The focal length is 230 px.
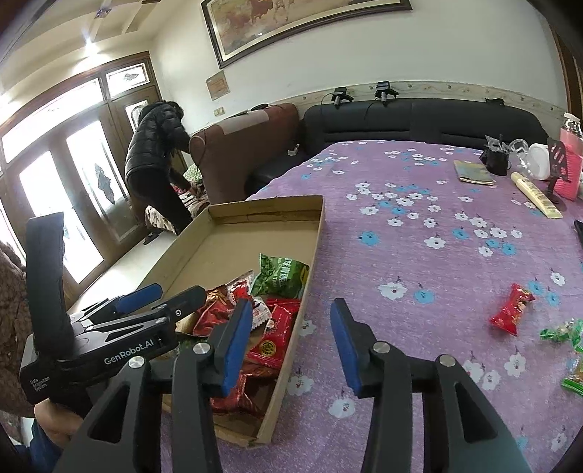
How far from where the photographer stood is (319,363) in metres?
0.161

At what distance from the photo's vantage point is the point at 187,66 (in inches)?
78.66

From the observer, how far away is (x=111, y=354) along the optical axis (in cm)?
8.0

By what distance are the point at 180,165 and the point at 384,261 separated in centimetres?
338.3

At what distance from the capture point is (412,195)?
12.76 inches

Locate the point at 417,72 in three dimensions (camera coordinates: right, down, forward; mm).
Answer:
(862, -1144, 1071)

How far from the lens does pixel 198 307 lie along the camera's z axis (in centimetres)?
16.5

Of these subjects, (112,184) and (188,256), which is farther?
(112,184)

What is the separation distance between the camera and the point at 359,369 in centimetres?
6.6

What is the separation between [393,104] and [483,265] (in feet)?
4.580

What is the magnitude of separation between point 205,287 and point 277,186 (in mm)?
276

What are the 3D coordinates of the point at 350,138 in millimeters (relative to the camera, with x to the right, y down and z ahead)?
(395, -669, 1402)

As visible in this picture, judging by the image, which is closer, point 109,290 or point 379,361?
point 379,361

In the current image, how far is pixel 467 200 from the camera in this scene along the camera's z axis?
0.279 metres

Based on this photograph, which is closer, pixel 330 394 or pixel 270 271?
pixel 330 394

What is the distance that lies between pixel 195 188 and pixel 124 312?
1880 millimetres

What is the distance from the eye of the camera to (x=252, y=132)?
4.562 feet
